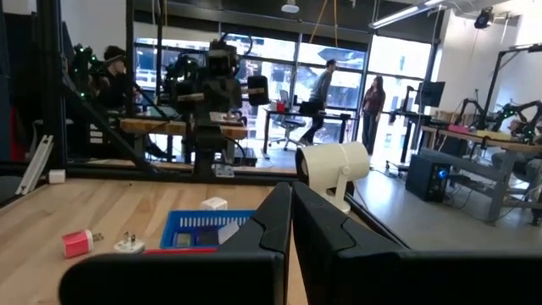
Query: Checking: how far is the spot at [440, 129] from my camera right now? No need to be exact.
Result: around 3.3m
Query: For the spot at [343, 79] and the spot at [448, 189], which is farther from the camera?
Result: the spot at [343, 79]
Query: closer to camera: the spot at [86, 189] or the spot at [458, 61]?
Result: the spot at [86, 189]
